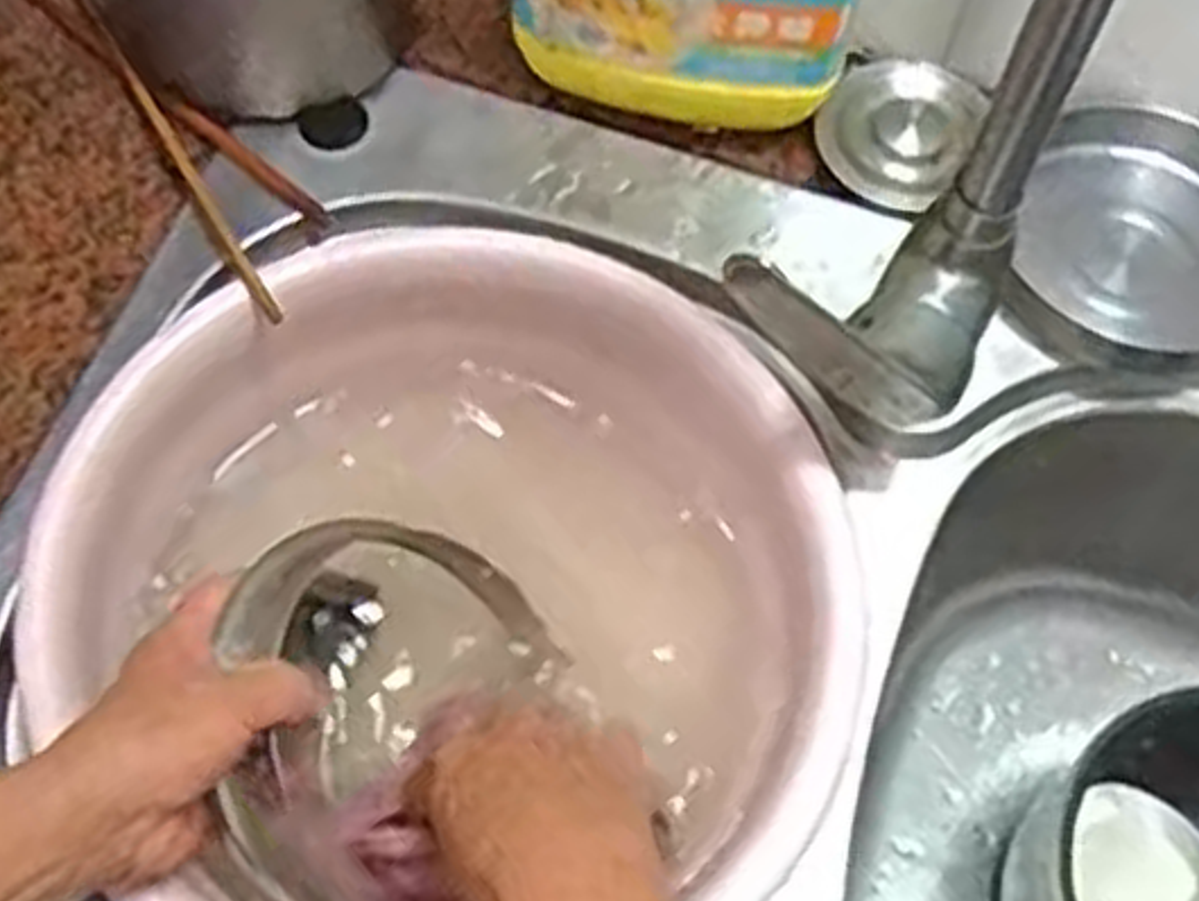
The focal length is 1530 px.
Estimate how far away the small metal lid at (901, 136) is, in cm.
70.7
